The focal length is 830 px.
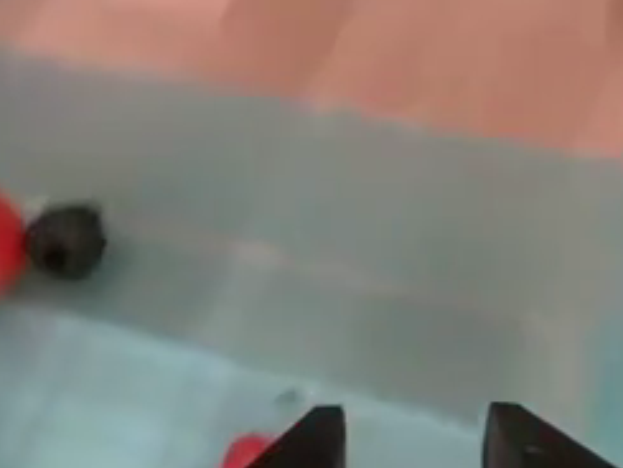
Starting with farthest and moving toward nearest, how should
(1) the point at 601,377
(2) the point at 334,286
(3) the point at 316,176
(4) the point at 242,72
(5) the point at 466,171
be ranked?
(4) the point at 242,72 > (3) the point at 316,176 > (2) the point at 334,286 > (1) the point at 601,377 > (5) the point at 466,171

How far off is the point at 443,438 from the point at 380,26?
165mm

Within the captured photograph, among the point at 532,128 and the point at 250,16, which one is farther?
the point at 250,16

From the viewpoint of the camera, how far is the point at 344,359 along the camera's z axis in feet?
0.79

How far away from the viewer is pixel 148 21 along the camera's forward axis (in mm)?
330

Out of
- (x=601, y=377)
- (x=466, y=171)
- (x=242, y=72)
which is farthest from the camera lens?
(x=242, y=72)

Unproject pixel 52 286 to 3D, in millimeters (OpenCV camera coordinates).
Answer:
(-82, 17, 263)

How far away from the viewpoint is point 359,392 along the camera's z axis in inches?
9.28

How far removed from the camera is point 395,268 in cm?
25.8

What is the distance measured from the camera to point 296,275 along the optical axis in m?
0.26

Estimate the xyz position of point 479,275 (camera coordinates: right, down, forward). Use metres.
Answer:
(0.053, 0.013, 0.256)

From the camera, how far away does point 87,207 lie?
0.26 metres

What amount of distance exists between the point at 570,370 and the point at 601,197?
0.223 ft

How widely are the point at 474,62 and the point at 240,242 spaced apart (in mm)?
113

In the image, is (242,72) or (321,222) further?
(242,72)

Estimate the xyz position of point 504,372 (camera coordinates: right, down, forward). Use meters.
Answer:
(0.057, 0.041, 0.236)

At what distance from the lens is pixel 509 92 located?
0.973ft

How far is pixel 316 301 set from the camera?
25.3cm

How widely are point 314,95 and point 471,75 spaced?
5.8 centimetres

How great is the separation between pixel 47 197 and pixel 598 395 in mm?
188

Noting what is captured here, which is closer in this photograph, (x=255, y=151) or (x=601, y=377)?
(x=601, y=377)

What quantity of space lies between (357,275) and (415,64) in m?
0.09

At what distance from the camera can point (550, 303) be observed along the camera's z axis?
24.9 cm
